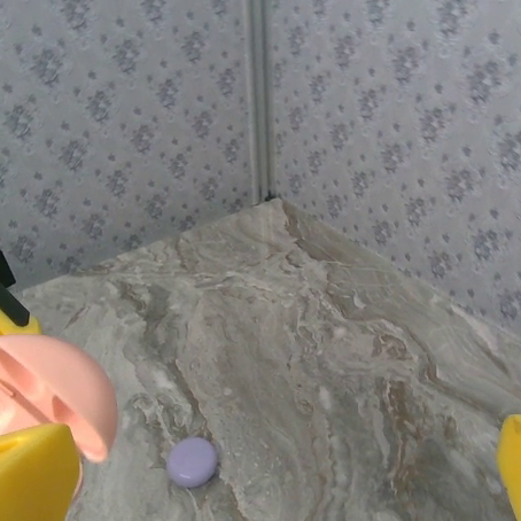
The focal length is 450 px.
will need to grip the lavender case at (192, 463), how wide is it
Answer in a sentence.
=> A grasp on the lavender case at (192, 463) requires a jaw opening of about 5.0 centimetres.
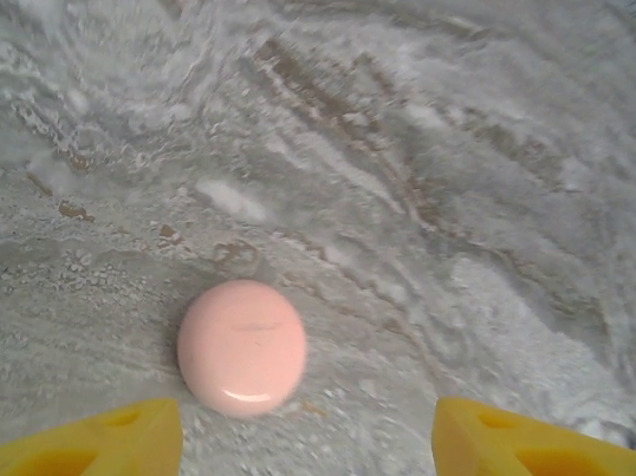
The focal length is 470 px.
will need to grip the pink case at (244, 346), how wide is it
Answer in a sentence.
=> A grasp on the pink case at (244, 346) requires a jaw opening of about 4.8 centimetres.
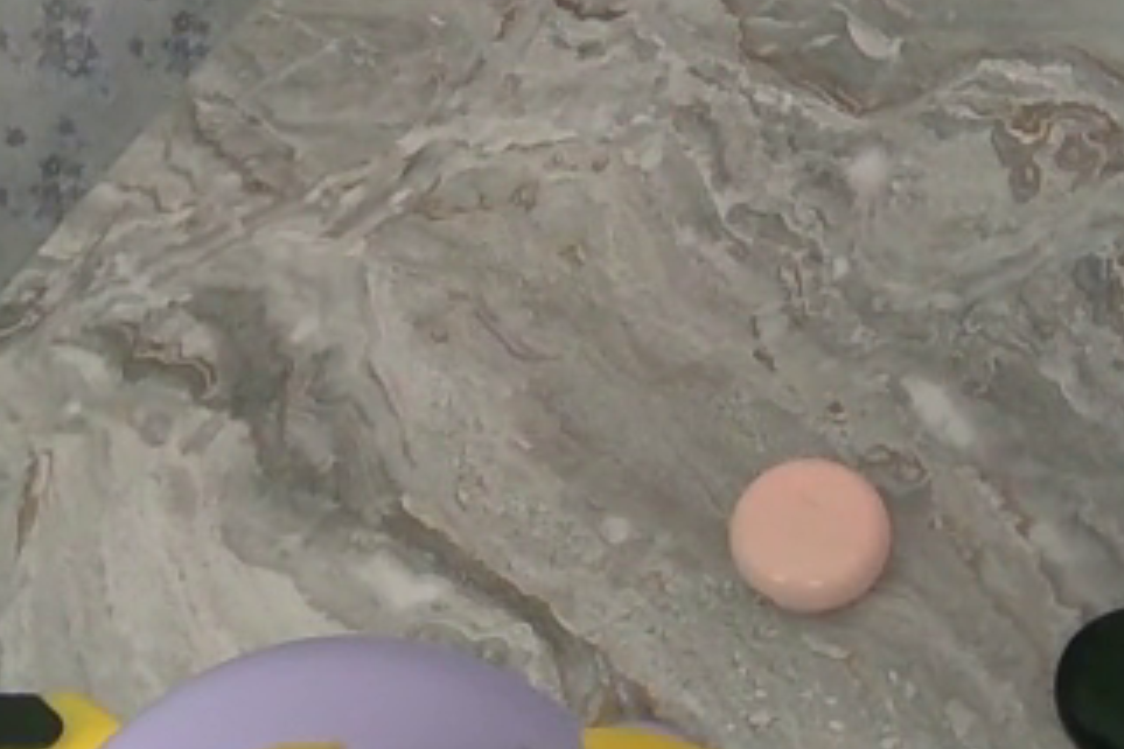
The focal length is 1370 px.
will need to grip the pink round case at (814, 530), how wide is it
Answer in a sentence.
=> A grasp on the pink round case at (814, 530) requires a jaw opening of about 4.9 centimetres.
